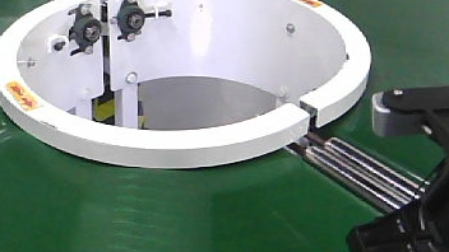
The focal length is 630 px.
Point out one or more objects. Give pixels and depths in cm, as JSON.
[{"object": "white inner conveyor ring", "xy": [161, 71], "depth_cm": 140.5}]
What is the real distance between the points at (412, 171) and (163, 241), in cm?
36.0
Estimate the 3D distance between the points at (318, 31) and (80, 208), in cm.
61.8
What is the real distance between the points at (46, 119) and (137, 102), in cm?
55.8
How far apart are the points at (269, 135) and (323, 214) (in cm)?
12.3
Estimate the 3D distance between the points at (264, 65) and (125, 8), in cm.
31.9
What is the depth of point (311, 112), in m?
0.893
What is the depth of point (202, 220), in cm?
74.3
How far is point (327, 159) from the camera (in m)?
0.853
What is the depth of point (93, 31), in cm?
123.2
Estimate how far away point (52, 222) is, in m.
0.742
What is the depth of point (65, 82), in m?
1.258
